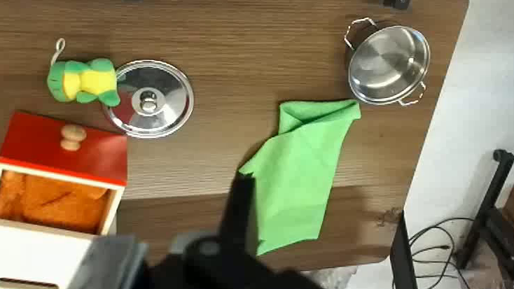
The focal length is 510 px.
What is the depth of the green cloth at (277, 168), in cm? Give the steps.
Real span ≈ 11.5 cm
Edge pixels: (247, 158), (332, 187)
Apparent span = √((332 - 247)² + (187 - 158)²) = 90 px
Distance = focal length · real span / apparent span = 510 · 11.5 / 90 = 65.2 cm
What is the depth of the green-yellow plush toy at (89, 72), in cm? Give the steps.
Real span ≈ 6.0 cm
Edge pixels: (50, 69), (115, 75)
Apparent span = √((115 - 50)² + (75 - 69)²) = 65 px
Distance = focal length · real span / apparent span = 510 · 6.0 / 65 = 47.1 cm
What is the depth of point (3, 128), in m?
0.536
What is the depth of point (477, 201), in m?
1.718
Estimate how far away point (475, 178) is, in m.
1.651
